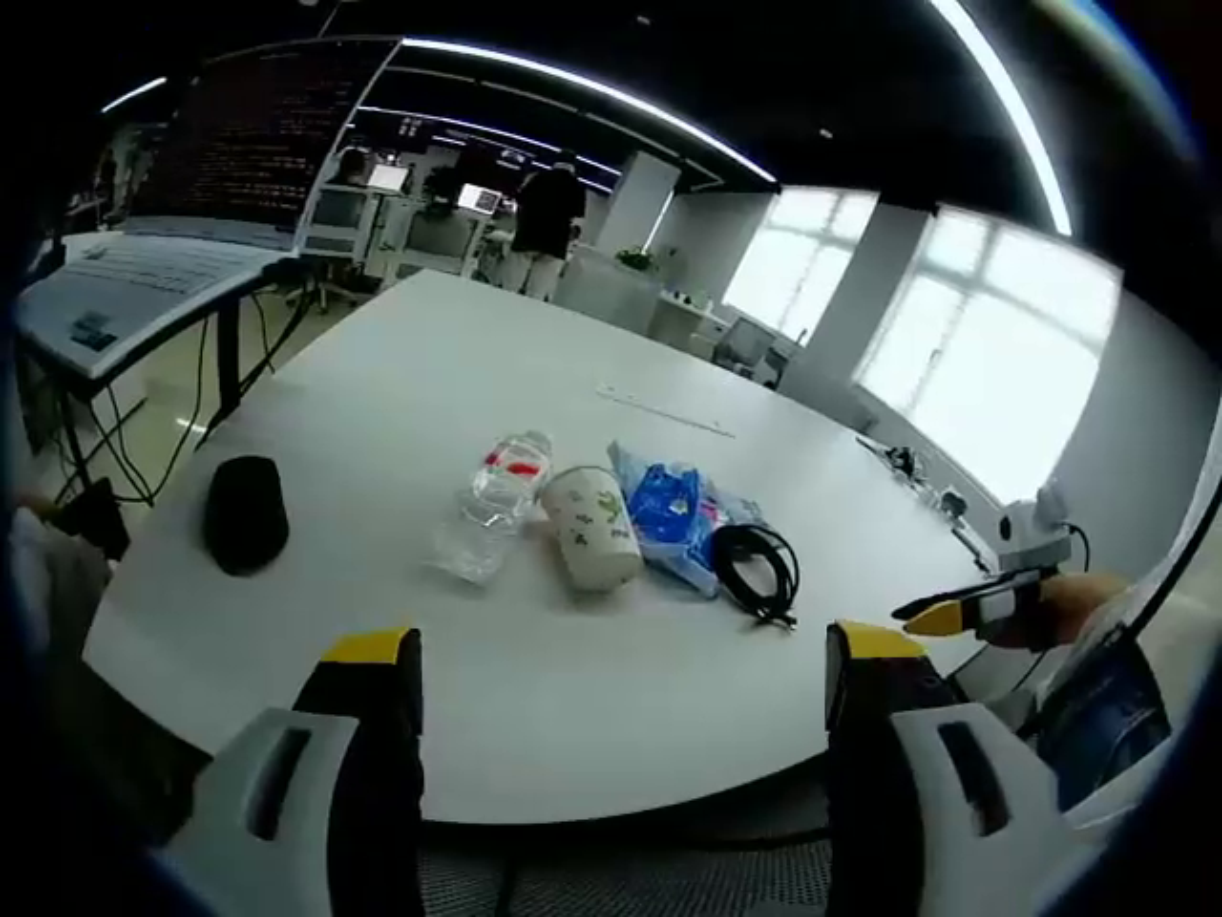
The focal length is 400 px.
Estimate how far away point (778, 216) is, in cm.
392.9
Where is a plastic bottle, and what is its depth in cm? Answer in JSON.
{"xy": [472, 543], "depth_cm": 26.2}
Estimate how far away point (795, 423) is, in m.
1.152
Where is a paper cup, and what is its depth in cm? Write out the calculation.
Location: (583, 497)
Endpoints: (570, 468), (616, 586)
Size in pixels = √((616 - 570)² + (586 - 468)²) = 127 px
True size ≈ 9.7 cm
Distance = focal length · true size / size in pixels = 400 · 9.7 / 127 = 30.6 cm
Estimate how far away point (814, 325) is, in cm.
326.2
